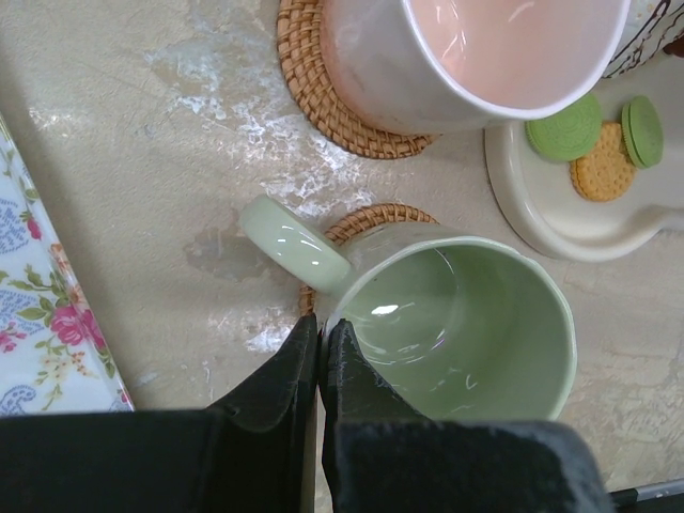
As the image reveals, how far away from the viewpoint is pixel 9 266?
170 mm

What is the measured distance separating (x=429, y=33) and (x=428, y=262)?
0.12 metres

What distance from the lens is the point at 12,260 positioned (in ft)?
0.56

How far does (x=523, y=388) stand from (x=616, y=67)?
0.18 metres

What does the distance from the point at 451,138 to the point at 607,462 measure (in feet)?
0.97

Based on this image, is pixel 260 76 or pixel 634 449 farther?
pixel 634 449

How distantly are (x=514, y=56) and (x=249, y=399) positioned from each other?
0.17 meters

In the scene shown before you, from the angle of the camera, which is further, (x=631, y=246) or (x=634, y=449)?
(x=634, y=449)

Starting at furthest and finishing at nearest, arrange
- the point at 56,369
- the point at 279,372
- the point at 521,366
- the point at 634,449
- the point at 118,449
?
the point at 634,449 > the point at 56,369 > the point at 521,366 > the point at 279,372 > the point at 118,449

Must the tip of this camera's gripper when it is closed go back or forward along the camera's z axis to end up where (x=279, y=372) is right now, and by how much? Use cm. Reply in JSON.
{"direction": "back", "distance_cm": 5.3}

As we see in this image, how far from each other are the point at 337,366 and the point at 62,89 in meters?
0.16

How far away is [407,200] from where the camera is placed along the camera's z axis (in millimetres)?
230

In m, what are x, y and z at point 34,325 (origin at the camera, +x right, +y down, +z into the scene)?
(-0.135, 0.028, 0.176)

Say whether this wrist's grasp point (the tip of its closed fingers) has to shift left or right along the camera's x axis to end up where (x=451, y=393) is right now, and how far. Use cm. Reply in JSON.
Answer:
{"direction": "right", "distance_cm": 5.3}

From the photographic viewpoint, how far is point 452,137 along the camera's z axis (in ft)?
0.76

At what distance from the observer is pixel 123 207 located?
183 mm

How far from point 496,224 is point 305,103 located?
0.14m

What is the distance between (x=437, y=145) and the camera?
0.753 feet

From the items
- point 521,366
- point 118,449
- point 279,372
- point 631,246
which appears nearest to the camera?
point 118,449

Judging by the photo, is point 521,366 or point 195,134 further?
point 195,134

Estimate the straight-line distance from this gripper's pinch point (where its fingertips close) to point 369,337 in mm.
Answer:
50

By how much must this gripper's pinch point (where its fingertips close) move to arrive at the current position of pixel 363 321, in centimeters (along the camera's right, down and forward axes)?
(1.5, 0.4, 4.3)

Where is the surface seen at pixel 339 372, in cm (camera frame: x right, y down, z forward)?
(-0.2, 2.5, 9.4)

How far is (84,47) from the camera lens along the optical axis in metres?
0.17

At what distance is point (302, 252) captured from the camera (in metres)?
0.13

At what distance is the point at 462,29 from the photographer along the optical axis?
209 mm

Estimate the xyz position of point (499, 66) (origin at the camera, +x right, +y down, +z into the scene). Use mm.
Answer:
(66, -85, 182)
